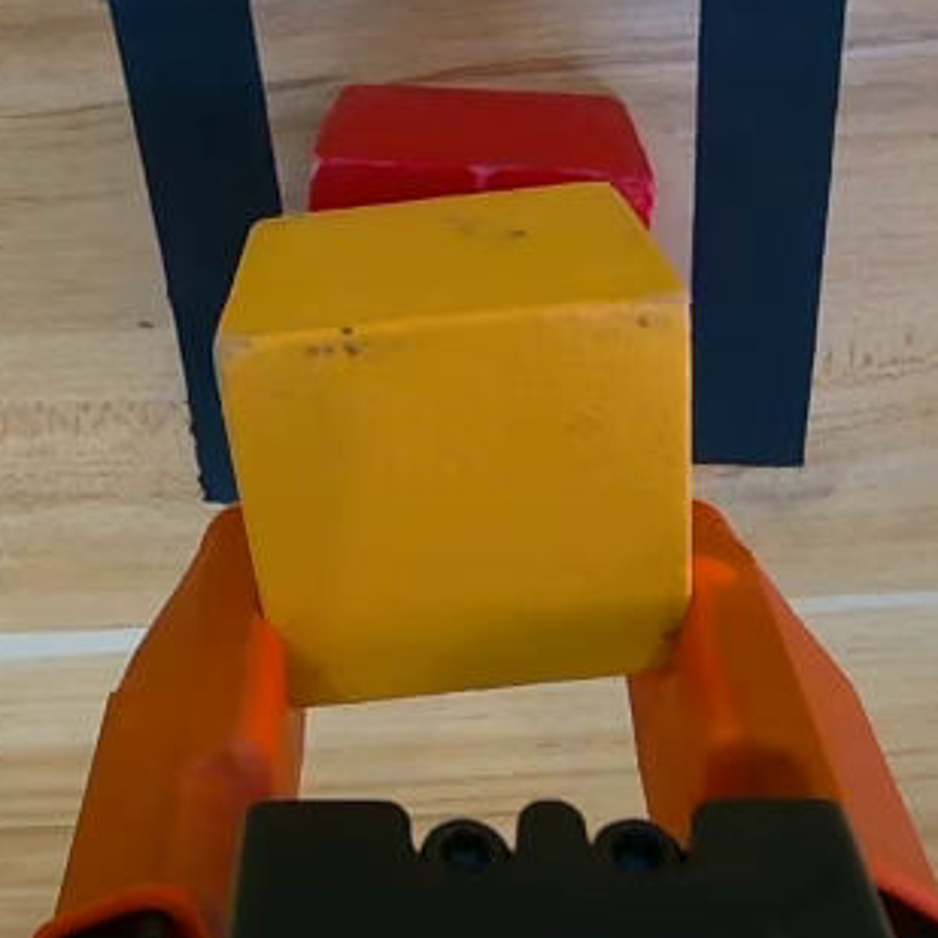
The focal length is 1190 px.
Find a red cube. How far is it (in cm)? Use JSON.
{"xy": [478, 147], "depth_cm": 14.1}
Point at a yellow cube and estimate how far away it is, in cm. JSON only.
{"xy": [453, 435], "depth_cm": 10.9}
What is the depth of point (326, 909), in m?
0.075
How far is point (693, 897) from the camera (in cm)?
7.6
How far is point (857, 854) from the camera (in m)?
0.080
